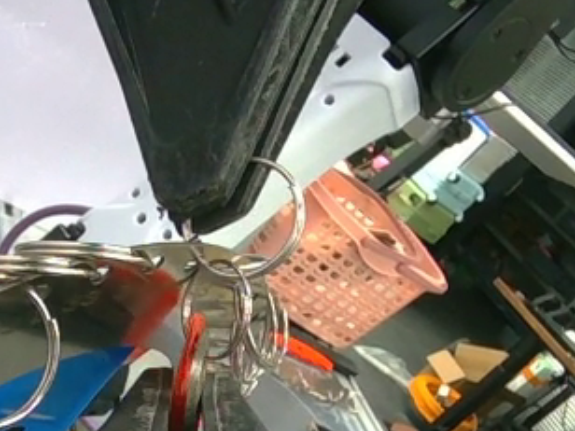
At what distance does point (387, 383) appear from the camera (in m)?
3.811

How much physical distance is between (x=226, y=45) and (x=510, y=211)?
5.057m

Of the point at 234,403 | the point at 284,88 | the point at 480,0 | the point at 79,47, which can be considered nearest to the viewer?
the point at 234,403

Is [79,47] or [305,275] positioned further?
[305,275]

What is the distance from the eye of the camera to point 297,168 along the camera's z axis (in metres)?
0.397

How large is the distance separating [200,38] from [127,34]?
1.5 centimetres

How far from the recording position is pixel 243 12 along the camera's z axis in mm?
133

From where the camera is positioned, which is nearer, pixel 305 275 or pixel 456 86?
pixel 456 86

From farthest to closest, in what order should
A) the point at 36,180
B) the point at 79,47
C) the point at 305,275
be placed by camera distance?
the point at 305,275
the point at 36,180
the point at 79,47

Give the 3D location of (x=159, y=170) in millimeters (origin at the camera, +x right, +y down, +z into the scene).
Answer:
(-23, -8, 131)

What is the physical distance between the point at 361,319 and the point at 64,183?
1.555 ft

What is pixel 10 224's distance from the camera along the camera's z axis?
2.234ft

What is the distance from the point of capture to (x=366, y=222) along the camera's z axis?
1141 mm

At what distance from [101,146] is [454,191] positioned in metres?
4.527

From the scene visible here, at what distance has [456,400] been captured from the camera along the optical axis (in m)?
3.702

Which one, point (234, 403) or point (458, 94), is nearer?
point (234, 403)

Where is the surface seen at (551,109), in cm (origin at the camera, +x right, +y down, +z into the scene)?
(159.7, -63.5, 480.8)

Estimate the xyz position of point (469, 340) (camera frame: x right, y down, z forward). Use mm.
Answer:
(1054, 738, 4385)

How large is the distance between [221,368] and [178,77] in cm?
5.4

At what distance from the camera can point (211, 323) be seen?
0.141m

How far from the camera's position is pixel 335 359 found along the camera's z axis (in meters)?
0.969

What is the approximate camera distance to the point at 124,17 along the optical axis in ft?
0.460

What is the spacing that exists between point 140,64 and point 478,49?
284mm
